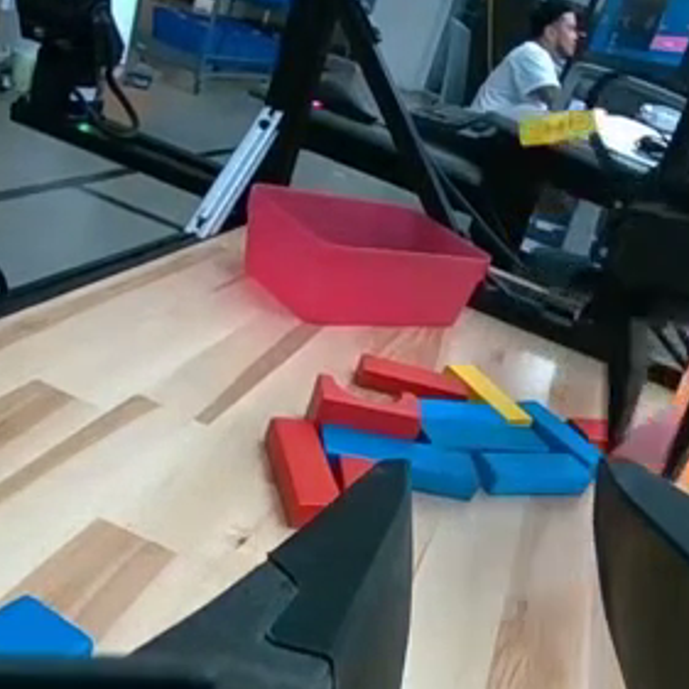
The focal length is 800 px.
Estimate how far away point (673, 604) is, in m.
0.078
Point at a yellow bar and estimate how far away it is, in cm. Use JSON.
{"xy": [486, 391], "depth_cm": 56.6}
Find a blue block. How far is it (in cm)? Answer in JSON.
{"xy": [442, 467], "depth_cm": 44.7}
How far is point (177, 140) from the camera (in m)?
0.855
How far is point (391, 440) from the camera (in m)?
0.455
